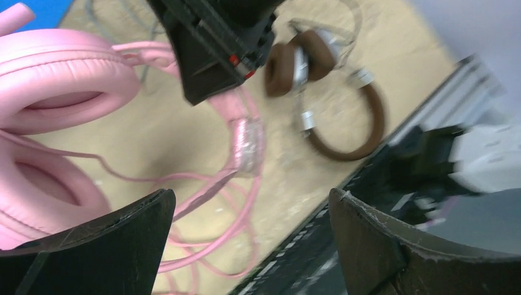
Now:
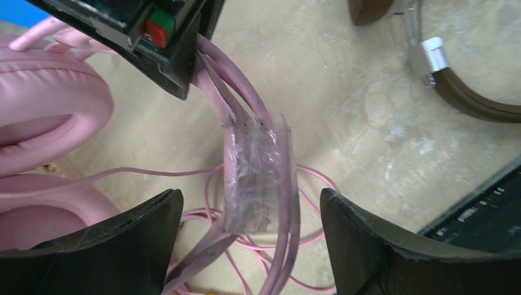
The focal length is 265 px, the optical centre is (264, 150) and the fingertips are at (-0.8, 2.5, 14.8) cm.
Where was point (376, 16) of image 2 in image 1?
[281, 94]
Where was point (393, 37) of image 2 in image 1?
[286, 108]
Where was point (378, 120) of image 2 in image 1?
[276, 155]
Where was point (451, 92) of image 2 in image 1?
[316, 141]
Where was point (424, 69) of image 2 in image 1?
[301, 128]
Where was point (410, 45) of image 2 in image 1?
[294, 114]
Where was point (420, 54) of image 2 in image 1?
[299, 120]
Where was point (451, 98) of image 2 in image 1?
[315, 144]
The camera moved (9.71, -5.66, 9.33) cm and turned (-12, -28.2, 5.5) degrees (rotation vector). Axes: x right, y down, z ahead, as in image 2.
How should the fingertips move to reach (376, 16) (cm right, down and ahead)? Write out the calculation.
Match in image 1: (281, 94)
Lens distortion: small
With the camera's turn undone = (281, 94) rotated by (12, 28.2, -5.5) degrees = (426, 6)
Shift in x = 426 - 376 = 50 px
Pixels from centre = 426 - 264 = 162 px
Depth = (focal length * move right - pixels from centre * move ahead) / shift = (265 * 9.71 - 162 * 9.33) / 50 = (2573.15 - 1511.46) / 50 = 1061.69 / 50 = 21.2 cm
Right of the camera: about 9.1 cm
Down from the camera: about -10.8 cm
From the fingertips = (right, down, depth) - fingertips = (9.1, -10.8, 21.2) - (-0.8, 2.5, 14.8) = (9.9, -13.3, 6.4) cm
Between the fingers? no
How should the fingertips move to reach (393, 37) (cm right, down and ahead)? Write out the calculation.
Match in image 1: (286, 108)
Lens distortion: small
With the camera's turn undone = (286, 108) rotated by (12, 28.2, -5.5) degrees = (434, 23)
Shift in x = 434 - 393 = 41 px
Pixels from centre = 434 - 264 = 170 px
Depth = (focal length * move right - pixels from centre * move ahead) / shift = (265 * 9.71 - 170 * 9.33) / 41 = (2573.15 - 1586.1) / 41 = 987.05 / 41 = 24.1 cm
Right of the camera: about 11.9 cm
Down from the camera: about -10.4 cm
From the fingertips = (right, down, depth) - fingertips = (11.9, -10.4, 24.1) - (-0.8, 2.5, 14.8) = (12.7, -12.9, 9.3) cm
Between the fingers? no
